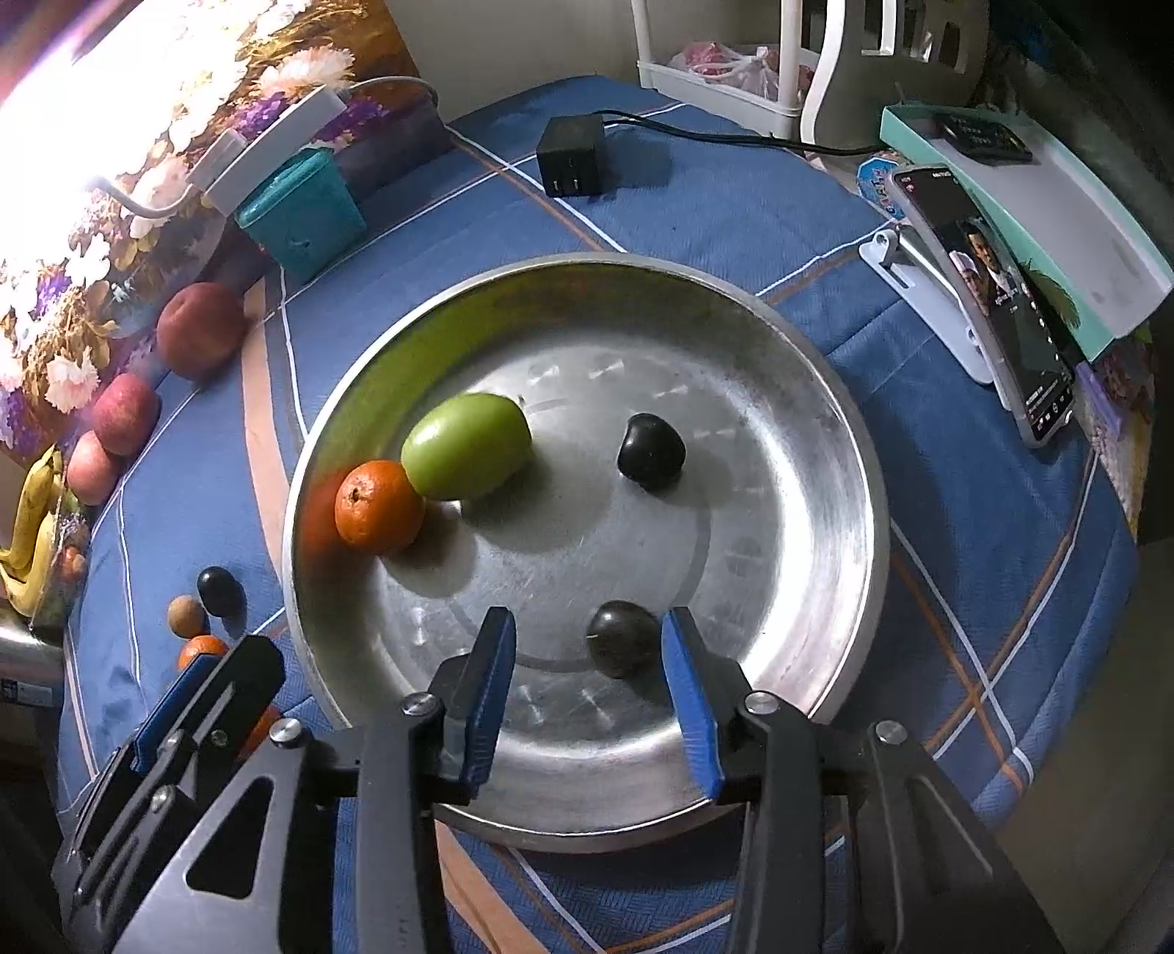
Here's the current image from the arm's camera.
To bring the dark plum at <651, 452> to the round metal pan at <866, 456>, should the robot move it toward the left or the right side of the image?

right

To bring the green fruit at <467, 446> to the round metal pan at <866, 456>, should the robot move it toward the left or the right side of the image?

right

Given the round metal pan at <866, 456>, is the black charger at <573, 158> down or up from it in the picture?

up

Which side of the image should the stand at <920, 301> move toward to become horizontally centred?

left

When the black charger at <573, 158> is moved to the stand at <920, 301>, does it go right or left in the photo?

right

Starting from the dark plum at <651, 452>, which way in the image do you go to reach the black charger at <573, 158>: up or down?

up

If the dark plum at <651, 452> is your reference, is the stand at <920, 301> up or down in this image?

up

